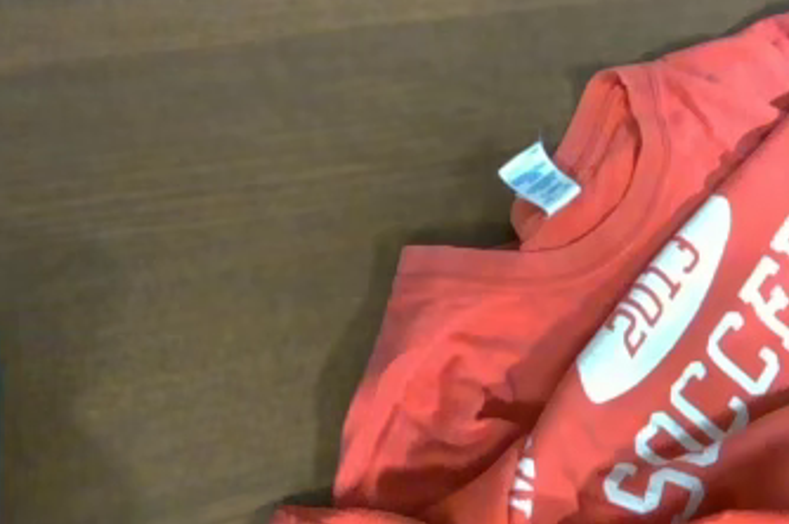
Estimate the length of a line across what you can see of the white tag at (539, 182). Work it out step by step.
True span ≈ 3.7 cm
Opposite edges: (517, 156), (561, 206)
Span in pixels = √((561 - 517)² + (206 - 156)²) = 67 px
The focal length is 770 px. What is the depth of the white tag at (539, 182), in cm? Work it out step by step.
Distance = focal length × true span / span in pixels = 770 × 3.7 / 67 = 42.5 cm
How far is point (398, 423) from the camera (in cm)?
38.9
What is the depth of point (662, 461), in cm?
41.3
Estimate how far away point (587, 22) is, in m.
0.474
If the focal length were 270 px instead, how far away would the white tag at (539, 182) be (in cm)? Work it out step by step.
Distance = focal length × true span / span in pixels = 270 × 3.7 / 67 = 14.9 cm
